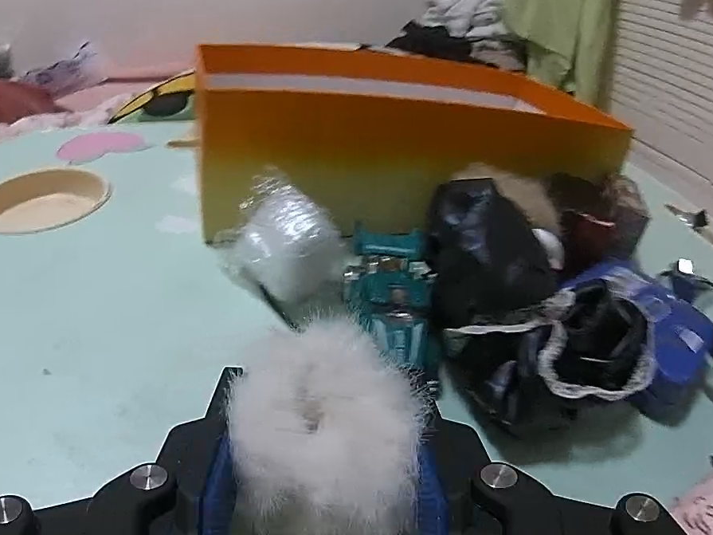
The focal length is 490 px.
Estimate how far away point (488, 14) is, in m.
1.323
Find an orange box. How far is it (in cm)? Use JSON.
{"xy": [362, 129], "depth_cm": 19.3}
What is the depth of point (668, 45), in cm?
87.4
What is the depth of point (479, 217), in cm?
14.1
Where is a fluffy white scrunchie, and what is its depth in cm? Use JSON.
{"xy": [323, 417], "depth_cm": 9.4}
